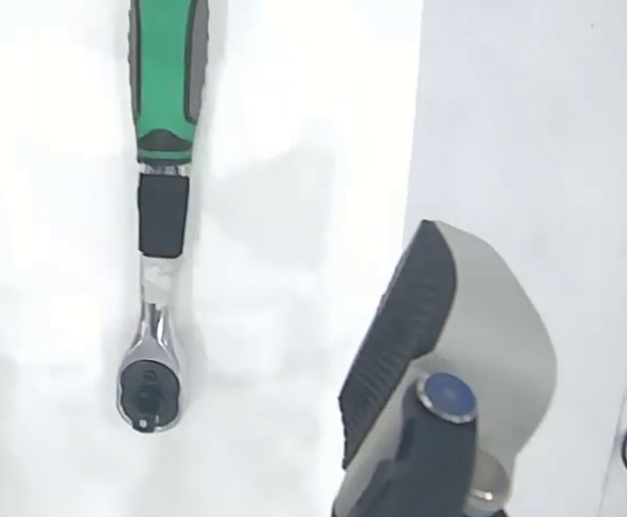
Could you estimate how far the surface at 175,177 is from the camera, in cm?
20.5 cm.

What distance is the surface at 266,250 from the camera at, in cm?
23.3 cm.

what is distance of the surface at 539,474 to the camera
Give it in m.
1.063 m.

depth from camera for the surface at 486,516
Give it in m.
0.088 m.

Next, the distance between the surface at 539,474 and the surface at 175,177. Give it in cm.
103.5 cm.

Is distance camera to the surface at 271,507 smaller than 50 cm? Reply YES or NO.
YES.

